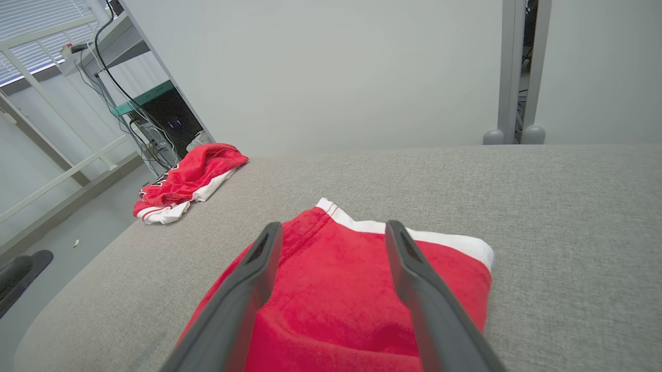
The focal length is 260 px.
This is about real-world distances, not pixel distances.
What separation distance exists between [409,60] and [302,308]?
0.53 metres

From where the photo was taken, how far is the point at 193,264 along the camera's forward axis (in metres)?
0.29

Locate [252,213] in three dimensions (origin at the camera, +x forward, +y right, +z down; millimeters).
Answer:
(339, -102, 37)

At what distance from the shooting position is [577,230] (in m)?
0.18

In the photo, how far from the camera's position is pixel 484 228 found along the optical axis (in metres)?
0.21

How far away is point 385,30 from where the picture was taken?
50.6 cm

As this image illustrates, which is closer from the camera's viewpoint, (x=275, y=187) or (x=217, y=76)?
(x=275, y=187)

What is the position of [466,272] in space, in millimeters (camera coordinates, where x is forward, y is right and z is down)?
(149, 81, 51)

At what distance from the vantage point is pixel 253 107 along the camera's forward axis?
80.9cm

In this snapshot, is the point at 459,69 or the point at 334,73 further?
the point at 334,73

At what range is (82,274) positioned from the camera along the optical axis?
391 mm

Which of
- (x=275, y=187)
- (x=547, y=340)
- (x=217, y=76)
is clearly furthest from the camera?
(x=217, y=76)

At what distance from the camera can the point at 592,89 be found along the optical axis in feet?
1.37

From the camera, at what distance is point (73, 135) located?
2.04 metres

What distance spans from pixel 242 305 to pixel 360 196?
233 mm

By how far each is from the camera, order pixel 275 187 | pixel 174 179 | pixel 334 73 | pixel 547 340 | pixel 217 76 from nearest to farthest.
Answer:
pixel 547 340 → pixel 275 187 → pixel 174 179 → pixel 334 73 → pixel 217 76

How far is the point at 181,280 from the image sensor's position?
281 mm

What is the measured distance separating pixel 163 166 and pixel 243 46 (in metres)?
1.36

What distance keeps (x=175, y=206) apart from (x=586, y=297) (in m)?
0.49

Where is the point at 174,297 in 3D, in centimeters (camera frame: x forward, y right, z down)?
(26.5, -16.2, 11.7)

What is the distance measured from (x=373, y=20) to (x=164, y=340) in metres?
0.60

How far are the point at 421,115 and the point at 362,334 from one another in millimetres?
546

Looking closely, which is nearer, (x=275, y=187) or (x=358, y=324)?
(x=358, y=324)
